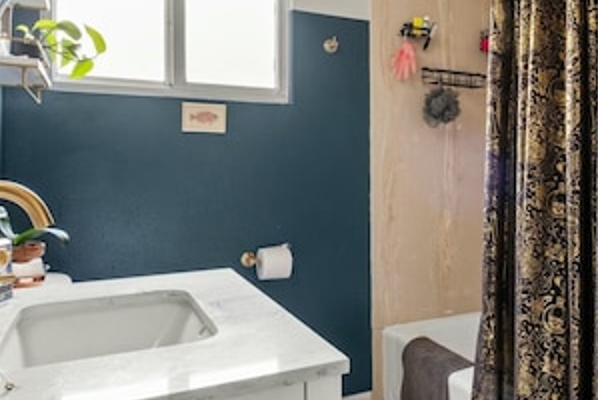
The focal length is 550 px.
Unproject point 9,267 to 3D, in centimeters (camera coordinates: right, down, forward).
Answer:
(-58, 14, 134)

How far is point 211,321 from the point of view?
117 cm

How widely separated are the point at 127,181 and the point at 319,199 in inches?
31.3

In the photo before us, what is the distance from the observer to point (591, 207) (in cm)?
138

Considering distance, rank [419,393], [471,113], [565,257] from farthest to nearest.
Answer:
[471,113]
[419,393]
[565,257]

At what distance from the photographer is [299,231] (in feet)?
8.55

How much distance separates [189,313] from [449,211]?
1760mm

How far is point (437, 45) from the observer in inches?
107

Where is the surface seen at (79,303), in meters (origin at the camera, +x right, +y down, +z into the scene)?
(-0.47, 0.23, 1.41)

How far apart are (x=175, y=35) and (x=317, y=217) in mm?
995

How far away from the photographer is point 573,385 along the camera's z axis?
4.48ft

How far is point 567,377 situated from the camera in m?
1.43

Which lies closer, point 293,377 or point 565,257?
point 293,377

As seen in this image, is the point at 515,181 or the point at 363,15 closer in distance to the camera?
the point at 515,181

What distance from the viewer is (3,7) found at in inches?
67.8

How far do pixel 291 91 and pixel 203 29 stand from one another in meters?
0.45

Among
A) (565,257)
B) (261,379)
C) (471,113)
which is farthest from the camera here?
(471,113)

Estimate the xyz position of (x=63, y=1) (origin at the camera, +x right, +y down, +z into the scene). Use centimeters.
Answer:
(-87, -78, 235)

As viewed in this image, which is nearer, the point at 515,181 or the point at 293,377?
the point at 293,377

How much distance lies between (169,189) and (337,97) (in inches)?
33.1

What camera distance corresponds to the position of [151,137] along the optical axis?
2417mm

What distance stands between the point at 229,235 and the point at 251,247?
11 cm

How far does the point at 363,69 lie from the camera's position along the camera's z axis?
263 cm
